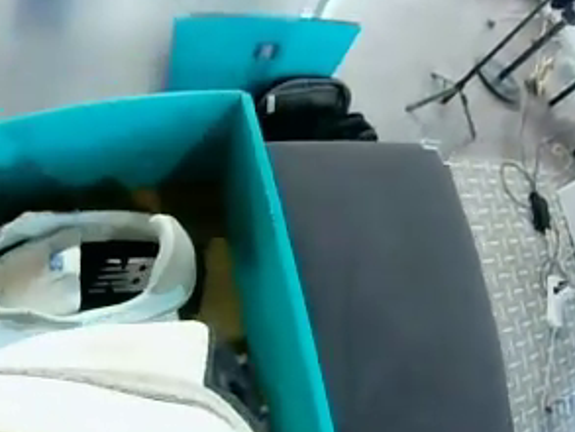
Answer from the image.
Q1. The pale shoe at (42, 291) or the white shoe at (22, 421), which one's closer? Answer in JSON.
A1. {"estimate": "white shoe"}

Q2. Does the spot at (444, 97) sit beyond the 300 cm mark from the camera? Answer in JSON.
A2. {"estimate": false}

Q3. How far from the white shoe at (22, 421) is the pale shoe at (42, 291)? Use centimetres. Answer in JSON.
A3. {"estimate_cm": 22.3}

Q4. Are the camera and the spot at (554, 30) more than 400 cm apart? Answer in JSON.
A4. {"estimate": false}

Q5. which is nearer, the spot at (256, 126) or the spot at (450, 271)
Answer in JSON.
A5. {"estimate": "spot at (256, 126)"}

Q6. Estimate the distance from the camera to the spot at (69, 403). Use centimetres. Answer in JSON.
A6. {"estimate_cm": 6.3}

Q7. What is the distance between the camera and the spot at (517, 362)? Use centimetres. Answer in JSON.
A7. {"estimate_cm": 138.5}

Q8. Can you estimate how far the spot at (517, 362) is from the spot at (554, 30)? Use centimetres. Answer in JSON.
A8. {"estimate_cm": 164.7}

